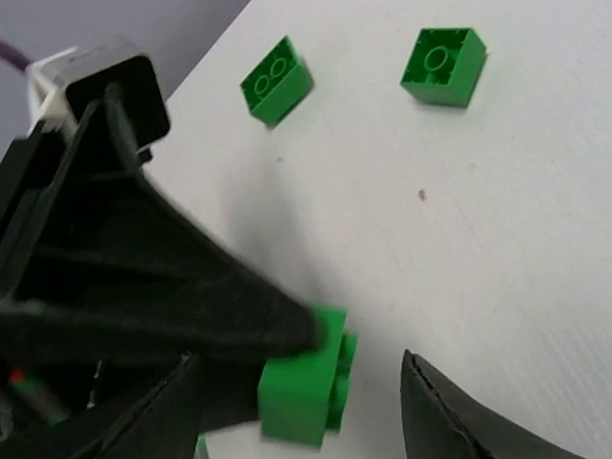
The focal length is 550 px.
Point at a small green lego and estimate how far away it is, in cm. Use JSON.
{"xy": [447, 59], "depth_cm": 27.6}
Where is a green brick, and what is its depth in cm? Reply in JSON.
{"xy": [278, 83], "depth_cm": 36.8}
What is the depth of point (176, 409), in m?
0.122
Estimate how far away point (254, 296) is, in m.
0.157
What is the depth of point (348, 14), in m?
0.360
